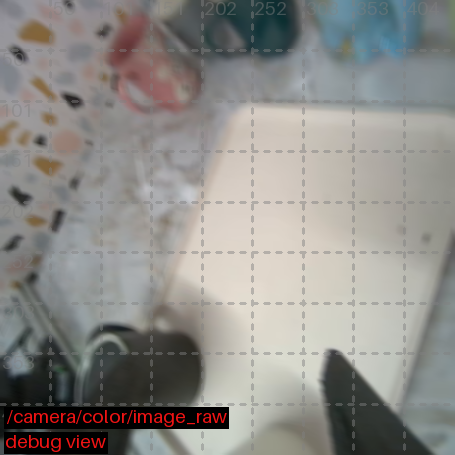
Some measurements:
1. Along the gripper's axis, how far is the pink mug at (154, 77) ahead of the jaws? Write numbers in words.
Three hundred eighty-one millimetres.
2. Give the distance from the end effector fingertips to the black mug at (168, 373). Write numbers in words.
Two hundred seven millimetres.
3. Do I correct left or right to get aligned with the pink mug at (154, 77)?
Left.
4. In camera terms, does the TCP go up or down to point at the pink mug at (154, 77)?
Up.
